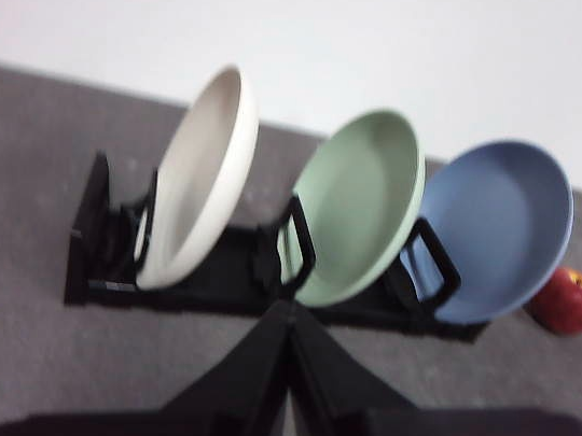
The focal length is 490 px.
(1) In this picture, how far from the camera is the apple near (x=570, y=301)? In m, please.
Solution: 0.546 m
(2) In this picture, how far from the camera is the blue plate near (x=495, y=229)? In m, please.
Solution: 0.507 m
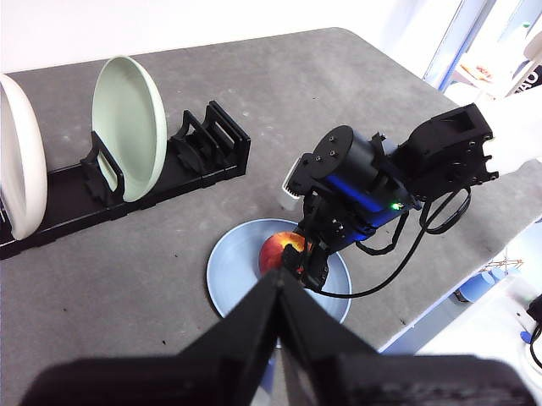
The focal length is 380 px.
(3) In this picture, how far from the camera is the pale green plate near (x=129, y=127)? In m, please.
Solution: 0.560 m
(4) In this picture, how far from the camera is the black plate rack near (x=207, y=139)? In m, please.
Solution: 0.625 m
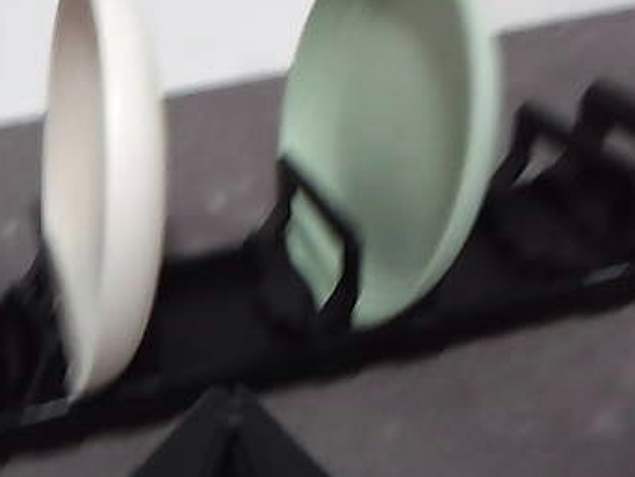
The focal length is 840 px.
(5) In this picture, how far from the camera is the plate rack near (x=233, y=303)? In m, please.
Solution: 0.469 m
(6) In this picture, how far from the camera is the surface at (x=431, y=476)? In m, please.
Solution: 0.364 m
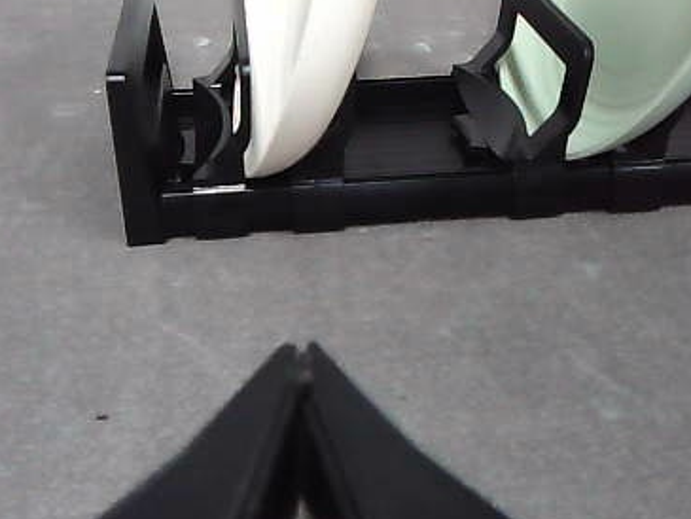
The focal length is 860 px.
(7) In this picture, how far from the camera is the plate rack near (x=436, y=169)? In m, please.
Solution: 0.413 m
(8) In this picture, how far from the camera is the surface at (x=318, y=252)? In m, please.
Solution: 0.360 m
